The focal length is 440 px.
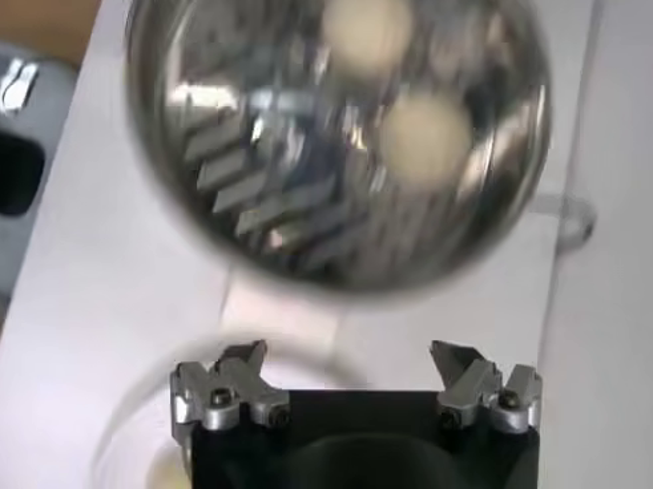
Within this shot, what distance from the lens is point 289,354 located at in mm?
473

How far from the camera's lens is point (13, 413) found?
0.434m

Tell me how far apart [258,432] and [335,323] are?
0.351 meters

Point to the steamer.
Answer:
[185, 148]

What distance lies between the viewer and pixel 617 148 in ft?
1.821

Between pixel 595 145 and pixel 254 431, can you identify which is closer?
pixel 254 431

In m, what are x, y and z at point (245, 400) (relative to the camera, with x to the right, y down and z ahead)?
(-0.027, 0.053, 0.147)

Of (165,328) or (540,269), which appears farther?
(540,269)

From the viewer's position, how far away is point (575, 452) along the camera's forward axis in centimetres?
51.7

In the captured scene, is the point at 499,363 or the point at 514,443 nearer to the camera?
the point at 514,443

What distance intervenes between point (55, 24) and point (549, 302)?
4.271ft

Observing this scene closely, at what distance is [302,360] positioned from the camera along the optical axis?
0.475 meters

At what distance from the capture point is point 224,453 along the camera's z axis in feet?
0.423

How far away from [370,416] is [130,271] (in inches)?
15.06

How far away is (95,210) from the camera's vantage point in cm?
45.6

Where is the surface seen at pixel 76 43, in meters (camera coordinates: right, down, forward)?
(-0.644, -0.518, 1.118)

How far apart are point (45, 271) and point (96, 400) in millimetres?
142

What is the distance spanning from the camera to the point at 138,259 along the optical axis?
0.459 m
